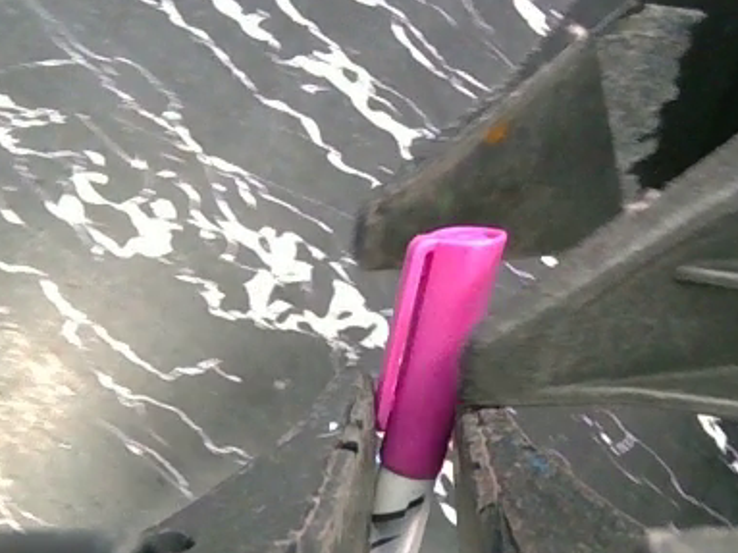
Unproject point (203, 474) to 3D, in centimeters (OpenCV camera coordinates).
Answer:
(-5.6, 6.8, 29.0)

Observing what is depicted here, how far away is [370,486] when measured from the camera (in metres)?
0.117

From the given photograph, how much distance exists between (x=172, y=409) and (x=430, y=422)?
18.4 centimetres

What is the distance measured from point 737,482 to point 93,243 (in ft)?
1.112

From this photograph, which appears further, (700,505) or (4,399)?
(700,505)

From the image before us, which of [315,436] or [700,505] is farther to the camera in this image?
[700,505]

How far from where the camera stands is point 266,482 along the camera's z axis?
0.306 ft

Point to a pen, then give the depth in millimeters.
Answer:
(434, 318), 128 millimeters

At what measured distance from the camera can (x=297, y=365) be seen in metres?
0.324

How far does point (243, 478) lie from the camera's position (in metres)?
0.097

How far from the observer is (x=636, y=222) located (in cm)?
11.4

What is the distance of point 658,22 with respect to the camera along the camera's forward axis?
0.503 ft

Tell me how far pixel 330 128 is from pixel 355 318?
91mm

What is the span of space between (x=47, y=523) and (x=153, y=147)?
144mm

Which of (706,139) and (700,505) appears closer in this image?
(706,139)

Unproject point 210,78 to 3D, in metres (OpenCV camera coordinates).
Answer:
(-0.065, -0.083, 0.356)

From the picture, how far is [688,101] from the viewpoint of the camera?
16.8cm

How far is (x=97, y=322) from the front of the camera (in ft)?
0.960
